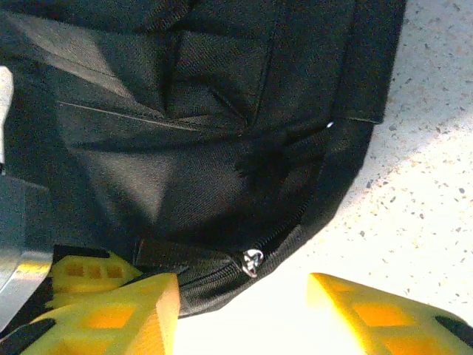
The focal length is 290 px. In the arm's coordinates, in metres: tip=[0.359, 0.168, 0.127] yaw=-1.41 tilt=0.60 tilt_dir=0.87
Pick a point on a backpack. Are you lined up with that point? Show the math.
Backpack: at (194, 132)
Where the gripper would land if lowered vertically: (283, 251)
Offset right in the image ≈ -0.050 m
Offset up in the image ≈ 0.061 m
Image right, in the arm's axes = (cos(yaw), sin(yaw)) = (cos(-1.41), sin(-1.41)) = (0.160, -0.987)
Image up, in the arm's axes = (-sin(yaw), cos(yaw)) = (0.987, 0.160)
Move = offset right · image right + offset up · image up = -0.050 · (0.160, -0.987) + 0.061 · (0.987, 0.160) = (0.052, 0.059) m
Target = tip + move = (0.359, 0.168) + (0.052, 0.059) = (0.411, 0.227) m
Distance to move = √(0.052² + 0.059²) = 0.079 m
Lined up (within 0.02 m)? 0.079 ≥ 0.02, so no
